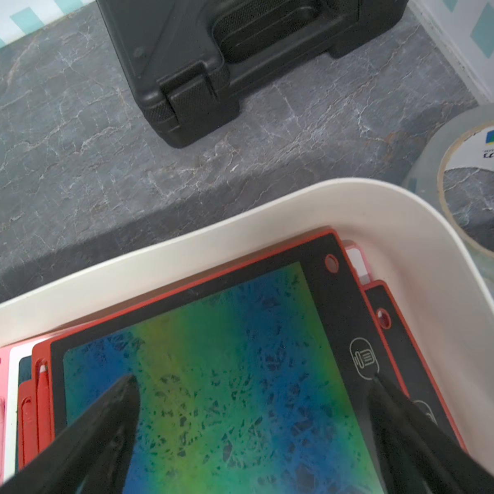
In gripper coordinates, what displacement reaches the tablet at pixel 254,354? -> left by 0.2 centimeters; down by 4.2 centimeters; forward by 5.7 centimeters
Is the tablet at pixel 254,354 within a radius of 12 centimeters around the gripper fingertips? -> yes
